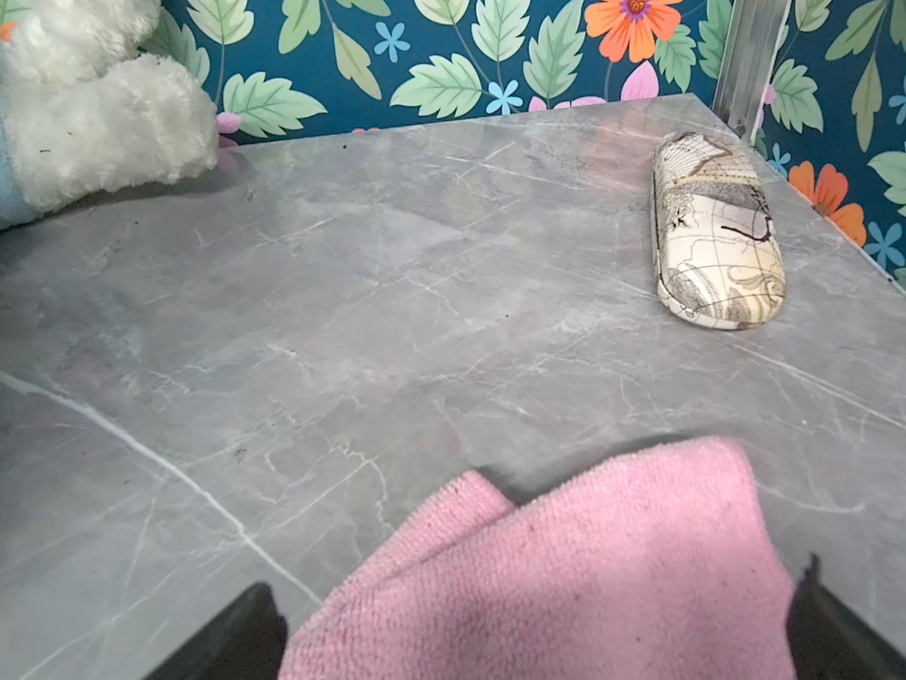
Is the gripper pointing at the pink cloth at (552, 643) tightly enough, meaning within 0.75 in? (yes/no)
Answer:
no
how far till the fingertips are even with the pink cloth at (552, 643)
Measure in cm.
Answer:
Something like 2.3 cm.
